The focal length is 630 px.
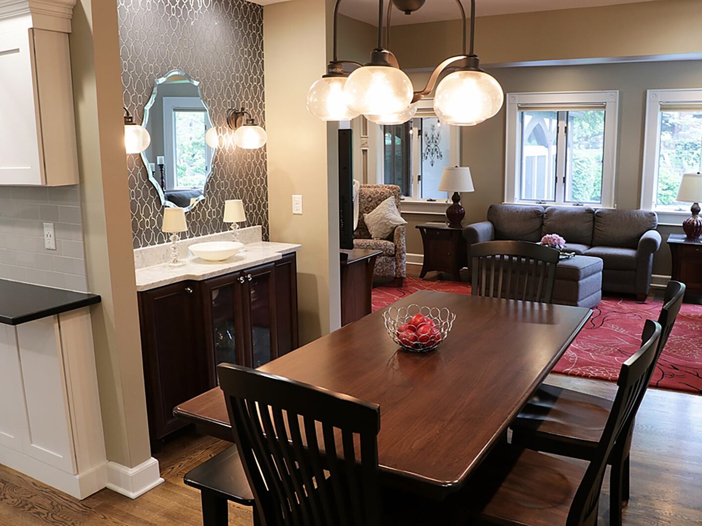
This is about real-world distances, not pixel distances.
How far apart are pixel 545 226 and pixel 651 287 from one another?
52.1 inches

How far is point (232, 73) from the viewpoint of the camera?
4039 millimetres

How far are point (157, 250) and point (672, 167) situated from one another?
19.0ft

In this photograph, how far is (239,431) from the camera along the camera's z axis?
1.57 metres

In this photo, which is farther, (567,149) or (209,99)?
(567,149)

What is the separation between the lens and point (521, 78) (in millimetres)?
7416

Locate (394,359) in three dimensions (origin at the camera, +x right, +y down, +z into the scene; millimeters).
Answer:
(156, 347, 2260)

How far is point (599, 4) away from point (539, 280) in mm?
2995

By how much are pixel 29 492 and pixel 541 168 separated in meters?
6.43

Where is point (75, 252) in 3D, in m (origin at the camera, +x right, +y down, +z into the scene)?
(-1.23, -0.05, 2.84)

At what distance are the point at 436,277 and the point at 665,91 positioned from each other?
10.6 ft

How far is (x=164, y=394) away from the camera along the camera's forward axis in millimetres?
3245

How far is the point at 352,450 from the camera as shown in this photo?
1.37 meters

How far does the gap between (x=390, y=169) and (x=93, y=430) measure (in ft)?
19.7

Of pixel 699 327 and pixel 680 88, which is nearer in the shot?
pixel 699 327

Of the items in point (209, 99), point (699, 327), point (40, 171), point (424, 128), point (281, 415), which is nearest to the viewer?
point (281, 415)

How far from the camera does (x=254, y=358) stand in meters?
3.75

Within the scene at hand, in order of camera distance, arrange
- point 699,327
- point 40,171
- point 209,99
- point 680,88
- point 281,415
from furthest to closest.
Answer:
1. point 680,88
2. point 699,327
3. point 209,99
4. point 40,171
5. point 281,415

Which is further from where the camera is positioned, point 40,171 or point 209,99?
point 209,99

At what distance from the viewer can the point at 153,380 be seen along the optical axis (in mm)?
3164

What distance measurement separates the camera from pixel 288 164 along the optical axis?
427 centimetres

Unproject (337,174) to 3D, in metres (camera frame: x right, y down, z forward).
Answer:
(-0.09, -0.59, 4.23)

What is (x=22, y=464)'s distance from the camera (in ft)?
10.1
